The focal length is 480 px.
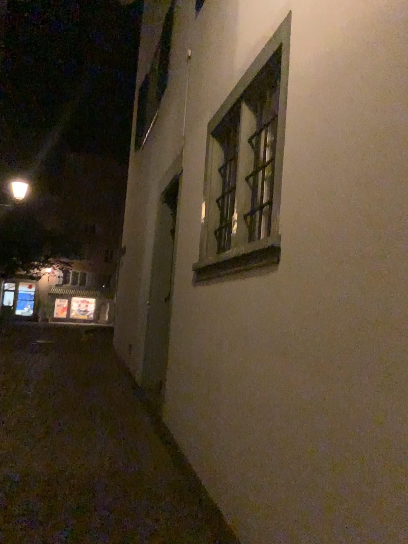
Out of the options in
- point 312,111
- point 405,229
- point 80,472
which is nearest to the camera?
point 405,229

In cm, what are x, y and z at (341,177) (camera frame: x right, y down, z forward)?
(59, -41, 206)

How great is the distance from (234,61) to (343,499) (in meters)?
3.20

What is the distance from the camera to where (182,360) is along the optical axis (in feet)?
15.2

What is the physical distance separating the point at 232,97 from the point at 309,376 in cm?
239

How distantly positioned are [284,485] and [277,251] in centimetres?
118

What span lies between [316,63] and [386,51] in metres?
0.65

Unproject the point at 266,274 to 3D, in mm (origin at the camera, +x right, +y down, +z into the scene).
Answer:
(361, 15, 2794)

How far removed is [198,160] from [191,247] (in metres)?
0.87

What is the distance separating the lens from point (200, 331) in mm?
4094

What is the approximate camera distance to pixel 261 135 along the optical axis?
332 centimetres

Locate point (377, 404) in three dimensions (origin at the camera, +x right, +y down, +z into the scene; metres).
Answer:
(0.60, 0.46, 1.67)

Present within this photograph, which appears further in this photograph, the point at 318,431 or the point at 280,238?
the point at 280,238

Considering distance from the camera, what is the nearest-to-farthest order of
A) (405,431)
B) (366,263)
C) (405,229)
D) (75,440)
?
(405,431)
(405,229)
(366,263)
(75,440)

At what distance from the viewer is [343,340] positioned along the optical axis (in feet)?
6.32

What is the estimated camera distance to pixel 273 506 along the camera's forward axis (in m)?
2.38

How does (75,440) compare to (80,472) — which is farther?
(75,440)

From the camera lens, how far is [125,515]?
11.3 feet

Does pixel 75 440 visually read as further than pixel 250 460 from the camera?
Yes

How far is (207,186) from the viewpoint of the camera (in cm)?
453

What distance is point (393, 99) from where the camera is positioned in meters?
1.74

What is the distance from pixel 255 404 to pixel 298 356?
590 mm

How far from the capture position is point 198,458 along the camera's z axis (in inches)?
147
